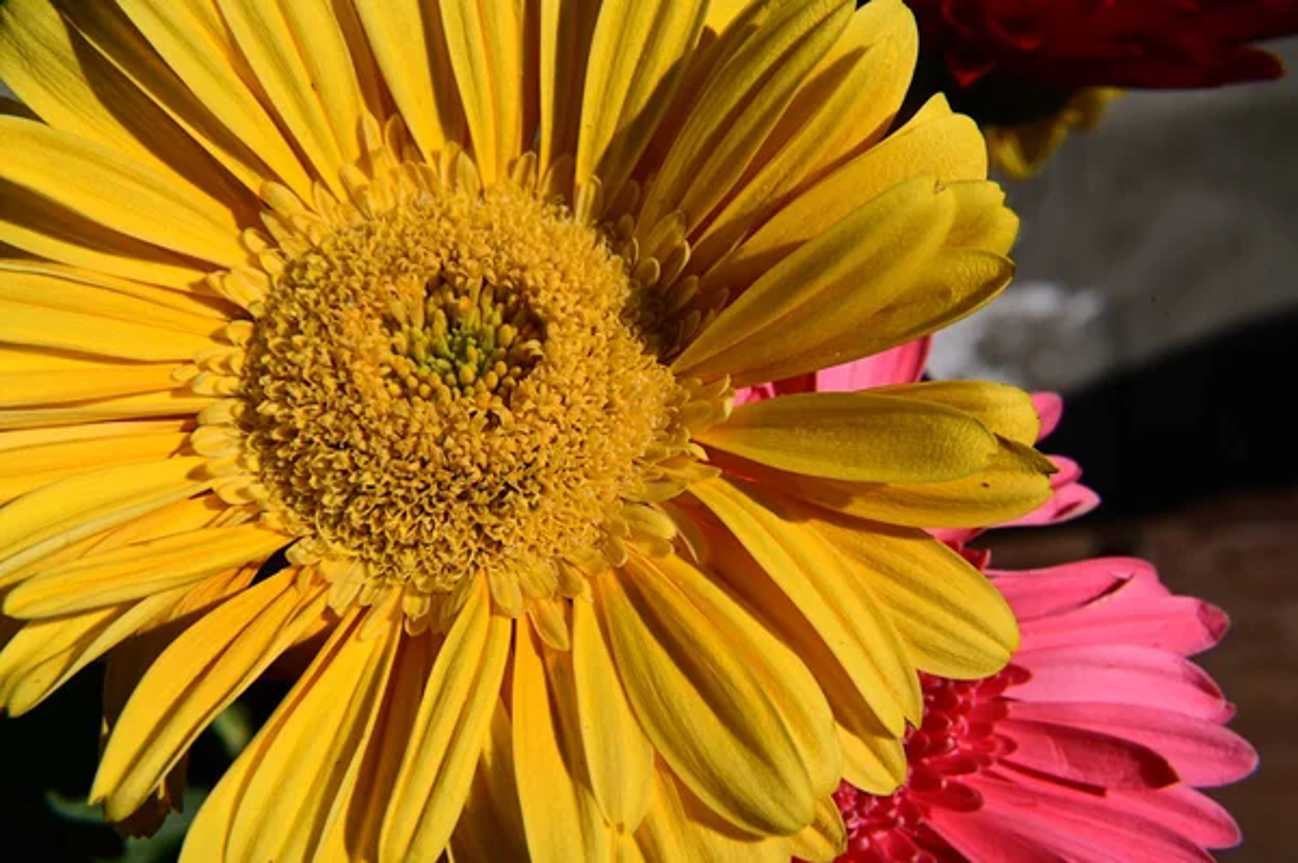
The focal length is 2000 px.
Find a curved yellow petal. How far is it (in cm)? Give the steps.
Position in the image: (933, 498)
Endpoints: (747, 474), (1050, 489)
Apparent size = √((1050 − 747)² + (489 − 474)²) = 303 px
True size ≈ 2.4 cm
Depth = focal length × true size / apparent size = 2000 × 2.4 / 303 = 15.8 cm
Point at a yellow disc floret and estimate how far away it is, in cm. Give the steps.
Position in the image: (451, 392)
Endpoints: (247, 444), (641, 340)
Apparent size = √((641 − 247)² + (444 − 340)²) = 407 px
True size ≈ 3.8 cm
Depth = focal length × true size / apparent size = 2000 × 3.8 / 407 = 18.7 cm
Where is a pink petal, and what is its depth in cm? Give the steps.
Position in the image: (1154, 734)
Endpoints: (1011, 704), (1255, 762)
Apparent size = √((1255 − 1011)² + (762 − 704)²) = 251 px
True size ≈ 2.3 cm
Depth = focal length × true size / apparent size = 2000 × 2.3 / 251 = 18.3 cm
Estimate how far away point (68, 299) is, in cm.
17.4
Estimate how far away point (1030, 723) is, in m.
0.189
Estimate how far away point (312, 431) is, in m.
0.186
